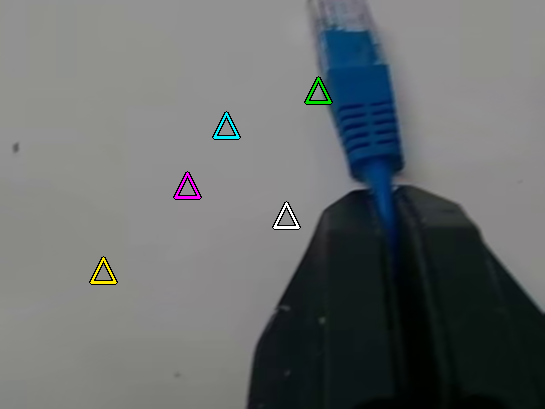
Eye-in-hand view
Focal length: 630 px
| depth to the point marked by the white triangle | 10.8 cm |
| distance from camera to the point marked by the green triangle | 12.2 cm |
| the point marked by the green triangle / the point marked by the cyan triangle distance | 2.0 cm |
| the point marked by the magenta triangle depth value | 11.2 cm |
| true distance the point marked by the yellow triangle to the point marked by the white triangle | 3.1 cm |
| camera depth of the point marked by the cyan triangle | 11.8 cm |
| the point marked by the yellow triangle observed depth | 10.5 cm |
